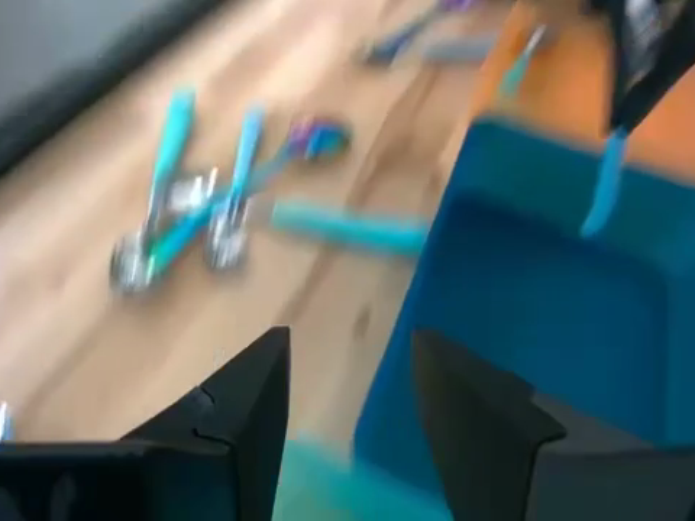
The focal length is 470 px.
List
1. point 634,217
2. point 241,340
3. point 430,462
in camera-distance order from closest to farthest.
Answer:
1. point 430,462
2. point 241,340
3. point 634,217

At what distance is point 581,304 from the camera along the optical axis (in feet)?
1.09

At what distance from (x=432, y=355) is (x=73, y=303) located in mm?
268

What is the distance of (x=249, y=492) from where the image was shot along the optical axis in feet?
0.22

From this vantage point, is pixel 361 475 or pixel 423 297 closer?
pixel 361 475

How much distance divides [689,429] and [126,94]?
0.47 metres

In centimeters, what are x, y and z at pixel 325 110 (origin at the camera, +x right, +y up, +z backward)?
(-2.0, 13.1, -41.3)

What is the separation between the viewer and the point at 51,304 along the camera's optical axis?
0.28 metres

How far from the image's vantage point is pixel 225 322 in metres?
0.29

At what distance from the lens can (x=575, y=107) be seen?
458 millimetres

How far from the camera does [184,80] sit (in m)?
0.41

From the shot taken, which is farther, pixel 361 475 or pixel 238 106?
pixel 238 106

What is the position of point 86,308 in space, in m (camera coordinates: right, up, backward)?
(-0.164, -0.030, -0.281)

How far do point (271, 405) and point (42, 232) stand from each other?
0.30m

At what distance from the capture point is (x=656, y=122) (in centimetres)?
45.9

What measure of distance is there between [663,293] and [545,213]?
9.6 cm

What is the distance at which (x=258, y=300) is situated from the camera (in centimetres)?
30.2
